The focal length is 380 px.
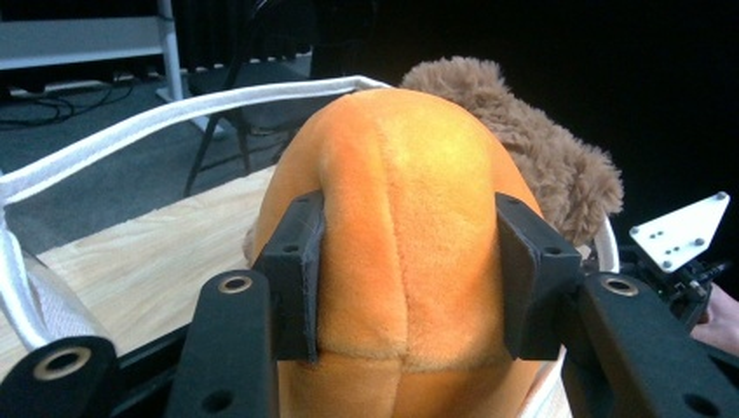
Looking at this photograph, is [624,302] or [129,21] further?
[129,21]

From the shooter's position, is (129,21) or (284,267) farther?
(129,21)

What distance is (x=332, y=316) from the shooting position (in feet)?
0.271

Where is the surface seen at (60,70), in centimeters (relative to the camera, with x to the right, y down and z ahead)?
(-138.5, -62.4, 168.1)

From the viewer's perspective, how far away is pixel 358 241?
0.085 meters

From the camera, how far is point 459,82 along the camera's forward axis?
0.215m

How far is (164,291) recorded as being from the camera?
35.0cm

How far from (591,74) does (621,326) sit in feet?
3.877

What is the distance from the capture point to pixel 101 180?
1.323 meters

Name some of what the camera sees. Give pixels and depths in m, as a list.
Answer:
- orange plush [405, 235]: 0.085 m

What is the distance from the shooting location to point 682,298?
350 mm

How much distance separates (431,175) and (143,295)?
34.9cm

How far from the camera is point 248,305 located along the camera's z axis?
6.5 cm

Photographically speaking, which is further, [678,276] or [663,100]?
[663,100]

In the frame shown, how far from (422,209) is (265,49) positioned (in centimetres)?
257.8

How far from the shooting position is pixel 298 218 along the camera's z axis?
3.46 inches

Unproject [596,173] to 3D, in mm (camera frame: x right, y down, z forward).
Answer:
(125, -20, 207)

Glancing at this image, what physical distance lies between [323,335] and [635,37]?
3.836 ft
